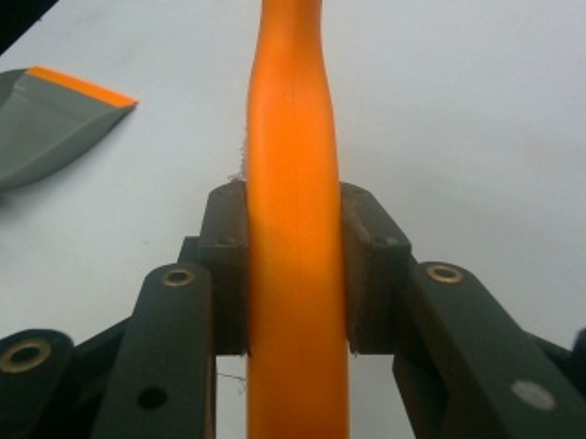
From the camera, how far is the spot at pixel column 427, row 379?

About 7.1cm.

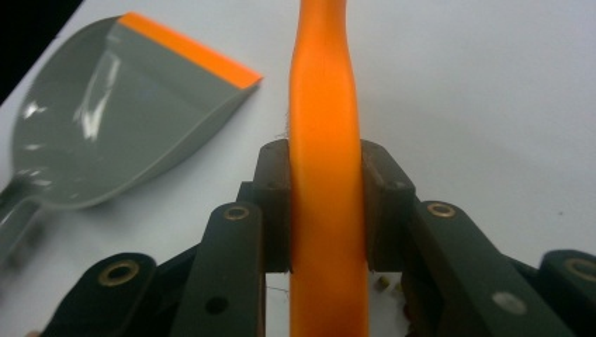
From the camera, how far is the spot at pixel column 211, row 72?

About 21.5cm.

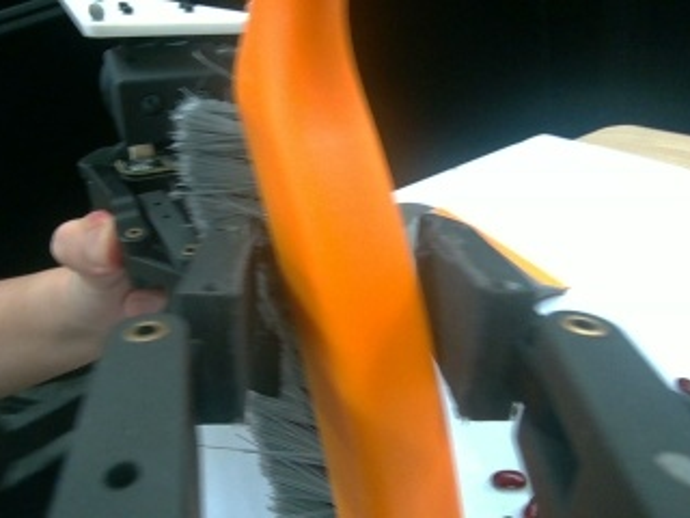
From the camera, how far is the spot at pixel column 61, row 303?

About 25.9cm.

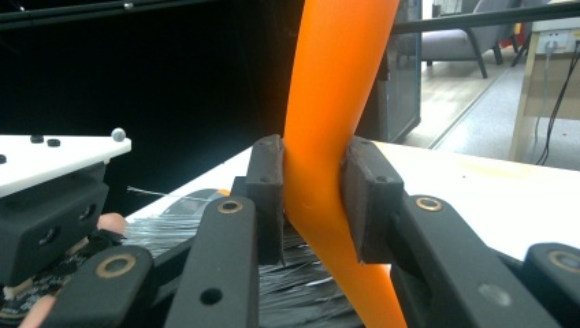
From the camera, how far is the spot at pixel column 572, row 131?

About 164.3cm.

